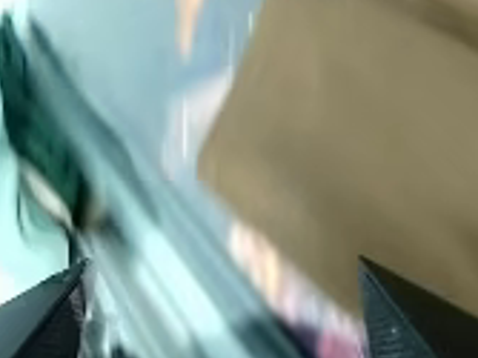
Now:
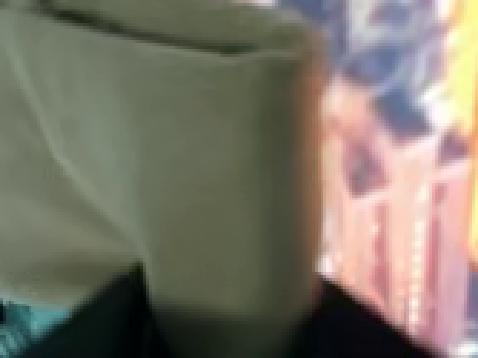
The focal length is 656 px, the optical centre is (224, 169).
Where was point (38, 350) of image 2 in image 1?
on the gripper
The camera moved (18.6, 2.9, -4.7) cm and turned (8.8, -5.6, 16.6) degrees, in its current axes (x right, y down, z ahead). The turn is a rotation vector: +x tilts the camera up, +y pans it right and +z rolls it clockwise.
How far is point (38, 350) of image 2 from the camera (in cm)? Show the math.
Same point in image 1: it moves with the camera, so can't triangulate
Estimated depth: about 13.6 cm
